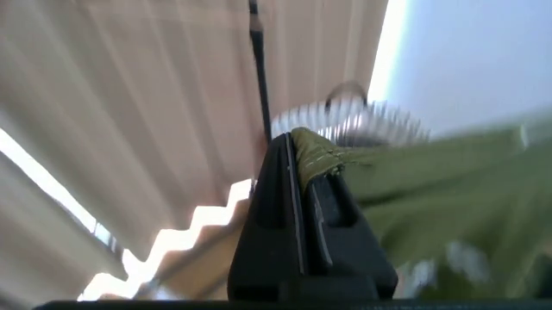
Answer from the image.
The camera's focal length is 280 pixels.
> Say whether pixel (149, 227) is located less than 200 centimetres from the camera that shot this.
Yes.
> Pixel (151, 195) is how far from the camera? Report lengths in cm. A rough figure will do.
That's 94 centimetres.
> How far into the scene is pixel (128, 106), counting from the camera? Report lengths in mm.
The camera is 747 millimetres from pixel (128, 106).
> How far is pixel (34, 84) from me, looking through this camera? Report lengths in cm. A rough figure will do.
Around 61 centimetres.
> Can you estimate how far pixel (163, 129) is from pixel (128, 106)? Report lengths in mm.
roughly 126 millimetres
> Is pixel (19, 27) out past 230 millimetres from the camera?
Yes.
